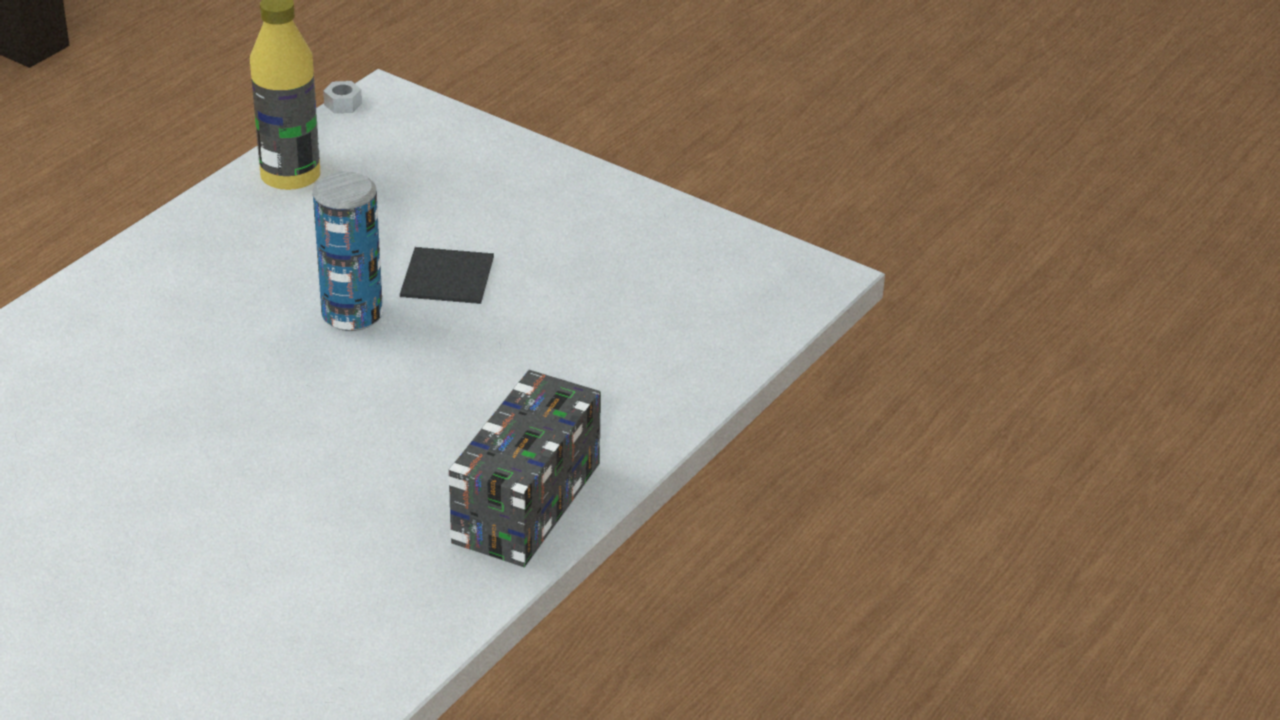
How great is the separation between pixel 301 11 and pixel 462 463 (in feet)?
7.823

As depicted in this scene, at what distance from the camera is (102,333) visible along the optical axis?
78.05 inches

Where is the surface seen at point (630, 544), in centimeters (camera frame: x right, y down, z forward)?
(-1.2, 23.3, 293.9)

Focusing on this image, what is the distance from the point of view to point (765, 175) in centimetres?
361.8

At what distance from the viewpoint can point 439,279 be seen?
2050mm

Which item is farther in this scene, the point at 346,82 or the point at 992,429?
the point at 992,429

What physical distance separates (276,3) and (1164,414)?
156.5cm

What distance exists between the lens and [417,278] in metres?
2.050

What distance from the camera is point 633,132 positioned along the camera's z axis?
3.707m

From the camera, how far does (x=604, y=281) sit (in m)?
2.061

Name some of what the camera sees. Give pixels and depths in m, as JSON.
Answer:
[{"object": "tile", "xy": [447, 275], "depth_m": 2.055}, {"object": "can", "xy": [348, 250], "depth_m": 1.937}]

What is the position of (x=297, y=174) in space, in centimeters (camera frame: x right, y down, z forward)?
(-31.8, -17.2, 215.5)

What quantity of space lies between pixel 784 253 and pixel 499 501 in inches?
18.94

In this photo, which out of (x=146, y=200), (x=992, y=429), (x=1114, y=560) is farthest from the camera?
(x=146, y=200)

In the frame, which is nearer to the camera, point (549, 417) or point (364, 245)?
point (549, 417)

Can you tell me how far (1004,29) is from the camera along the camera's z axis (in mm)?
3998

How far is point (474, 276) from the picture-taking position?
6.742 ft

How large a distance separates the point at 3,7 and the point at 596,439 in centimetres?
226.1
